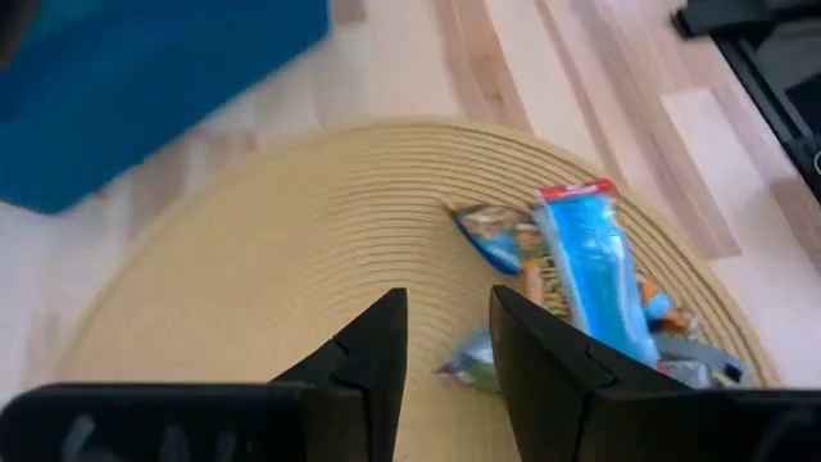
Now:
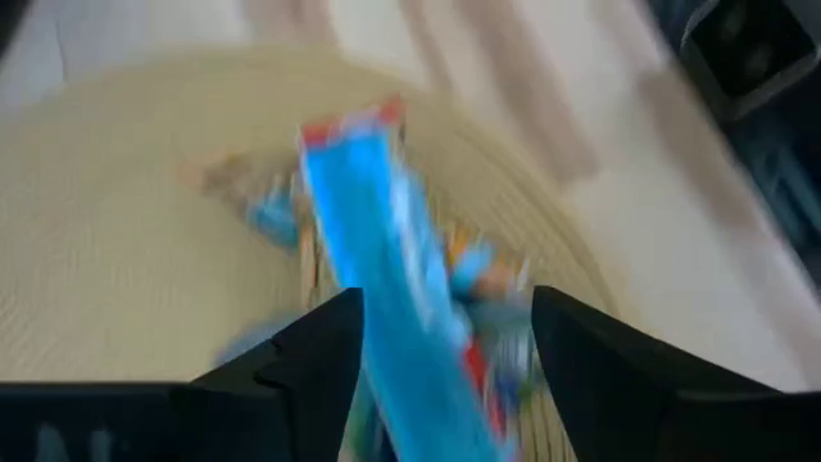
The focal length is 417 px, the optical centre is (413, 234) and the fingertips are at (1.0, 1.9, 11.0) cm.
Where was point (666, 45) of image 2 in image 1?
[789, 160]
